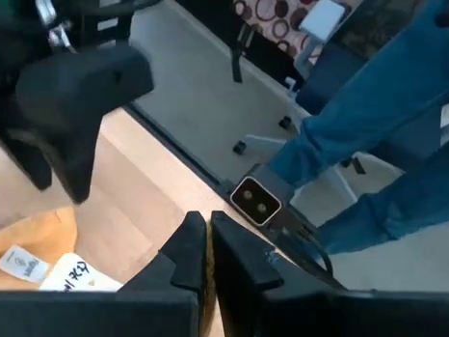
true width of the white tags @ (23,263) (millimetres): 19
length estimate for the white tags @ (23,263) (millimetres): 34
